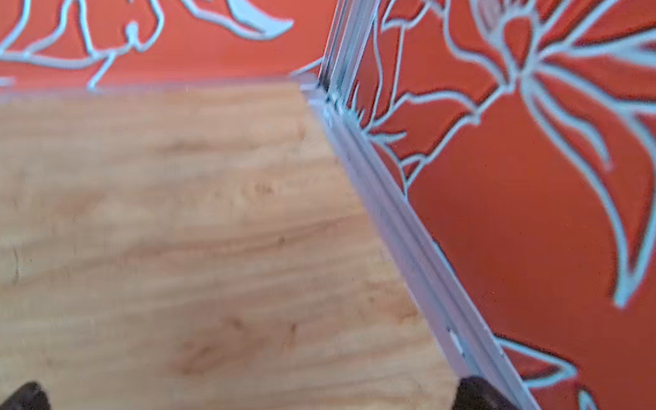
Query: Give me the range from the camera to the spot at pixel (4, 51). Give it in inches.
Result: 14.9 in.
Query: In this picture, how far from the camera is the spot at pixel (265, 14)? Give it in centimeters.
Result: 48.1 cm.
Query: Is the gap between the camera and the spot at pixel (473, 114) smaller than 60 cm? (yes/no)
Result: Yes.
